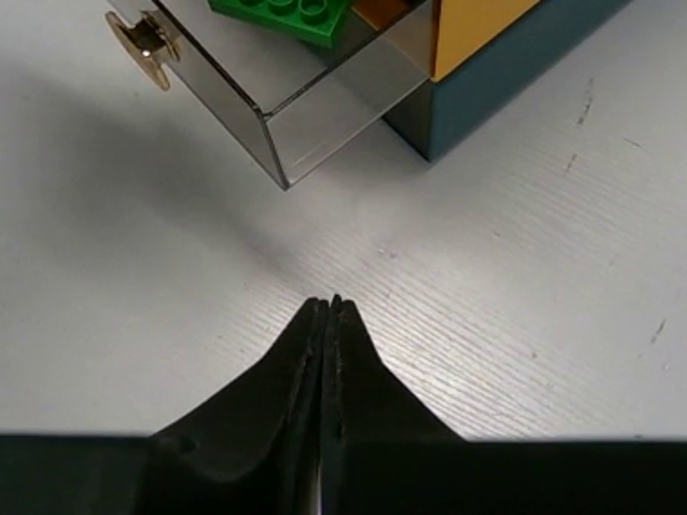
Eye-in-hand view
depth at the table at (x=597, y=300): 37 cm.
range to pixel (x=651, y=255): 38 cm.
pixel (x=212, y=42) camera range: 44 cm.
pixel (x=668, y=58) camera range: 42 cm.
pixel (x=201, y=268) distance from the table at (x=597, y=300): 21 cm.
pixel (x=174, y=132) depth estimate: 42 cm.
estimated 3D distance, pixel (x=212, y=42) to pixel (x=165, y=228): 13 cm.
